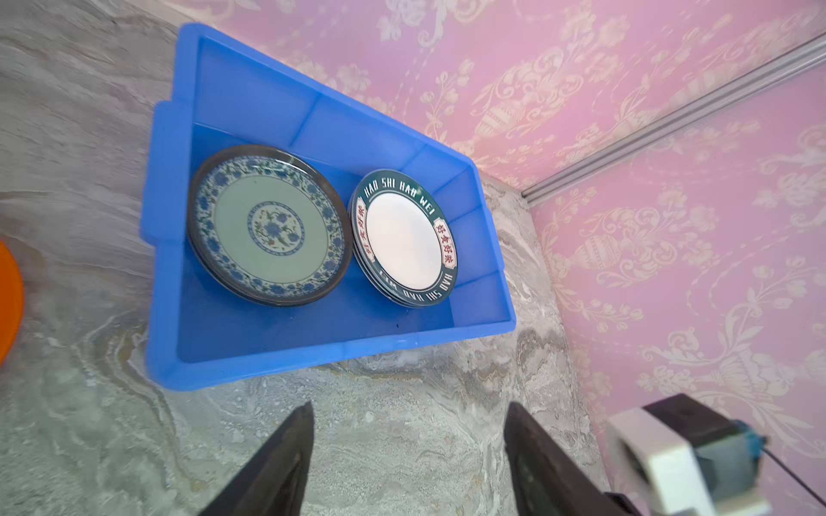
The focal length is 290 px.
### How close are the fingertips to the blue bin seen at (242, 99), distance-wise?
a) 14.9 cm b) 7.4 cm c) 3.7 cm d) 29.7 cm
d

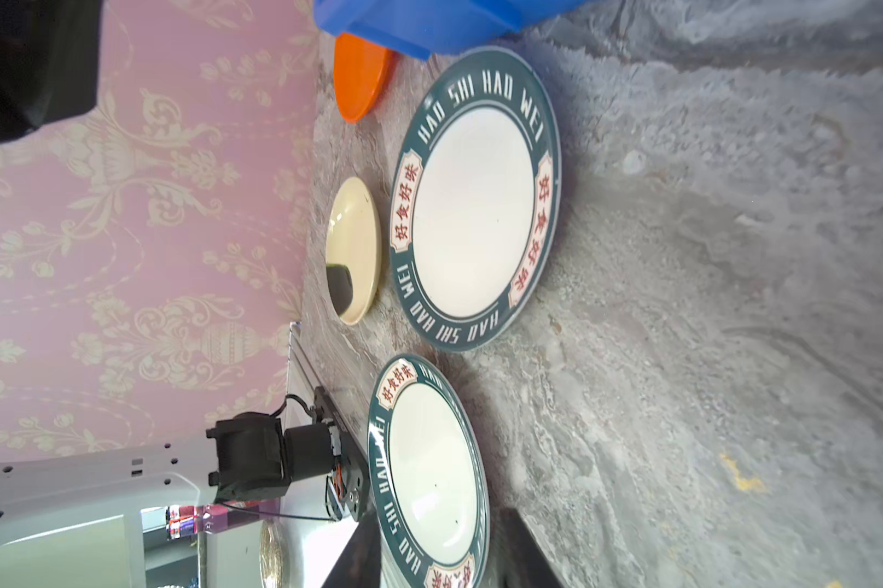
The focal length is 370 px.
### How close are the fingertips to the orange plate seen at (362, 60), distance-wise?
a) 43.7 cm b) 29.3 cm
a

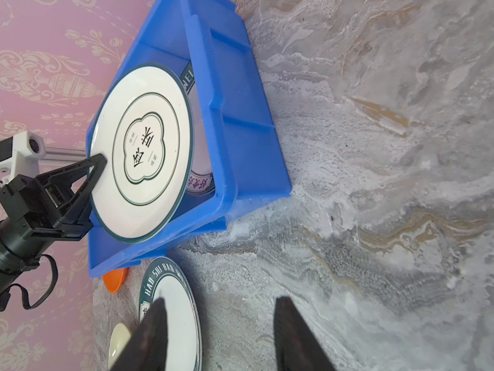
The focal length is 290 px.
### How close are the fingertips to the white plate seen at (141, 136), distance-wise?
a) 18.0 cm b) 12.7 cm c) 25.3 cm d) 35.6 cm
c

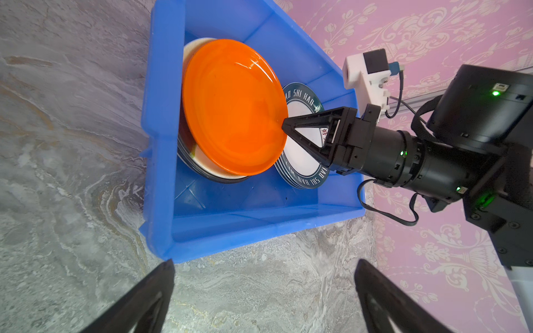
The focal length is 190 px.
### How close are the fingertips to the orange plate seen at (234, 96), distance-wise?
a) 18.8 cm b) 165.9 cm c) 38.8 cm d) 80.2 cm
a

